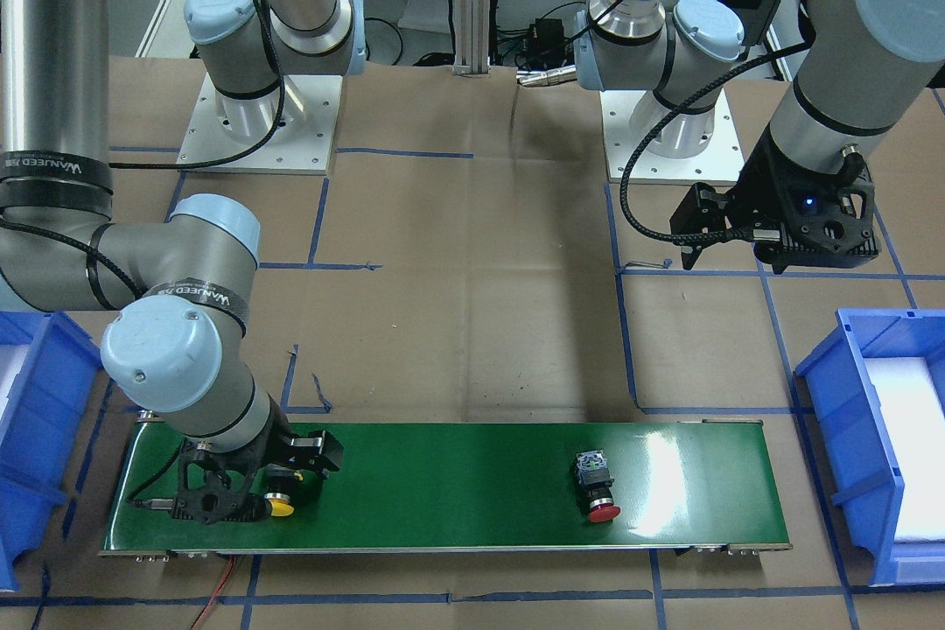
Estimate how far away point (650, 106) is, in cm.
106.5
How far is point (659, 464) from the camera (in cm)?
76.3
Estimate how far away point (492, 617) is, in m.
0.726
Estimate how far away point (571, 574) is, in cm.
75.2
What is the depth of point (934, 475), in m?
0.806
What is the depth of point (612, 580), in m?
0.754
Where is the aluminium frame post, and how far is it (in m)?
(472, 17), 1.090 m
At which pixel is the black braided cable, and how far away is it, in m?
(659, 122), 1.064 m
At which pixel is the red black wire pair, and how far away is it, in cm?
(231, 561), 73.3 cm
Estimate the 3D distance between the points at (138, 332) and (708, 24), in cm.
87.8
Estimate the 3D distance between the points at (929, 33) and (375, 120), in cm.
95.2
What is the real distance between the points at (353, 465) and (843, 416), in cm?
64.1
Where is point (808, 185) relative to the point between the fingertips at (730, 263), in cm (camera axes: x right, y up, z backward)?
0.2, 4.4, 15.8
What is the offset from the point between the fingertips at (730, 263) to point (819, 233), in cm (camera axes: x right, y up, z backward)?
-0.1, 0.5, 18.2
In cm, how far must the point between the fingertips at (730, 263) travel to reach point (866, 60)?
26.6
